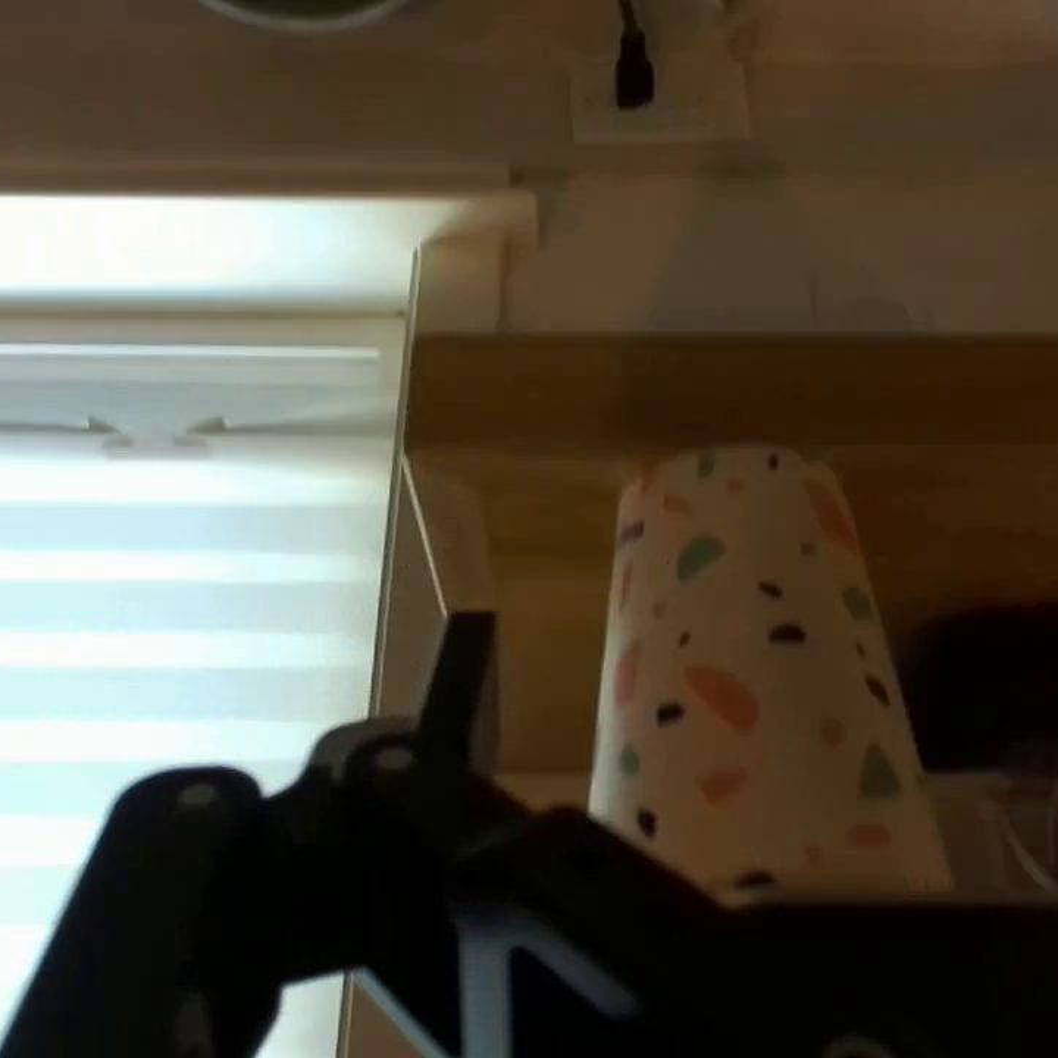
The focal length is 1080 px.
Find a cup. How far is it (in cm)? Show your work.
Pixel: (751, 678)
Edges: (601, 678), (892, 667)
Apparent span = sqrt((892 - 601)^2 + (678 - 667)^2) = 291 px
Real span: about 6.6 cm
Depth = focal length * real span / apparent span = 1080 * 6.6 / 291 = 24.5 cm
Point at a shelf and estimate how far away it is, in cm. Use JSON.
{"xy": [957, 390], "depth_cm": 27.8}
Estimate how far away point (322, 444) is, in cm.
73.7
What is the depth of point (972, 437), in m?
0.273
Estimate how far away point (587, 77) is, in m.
0.775
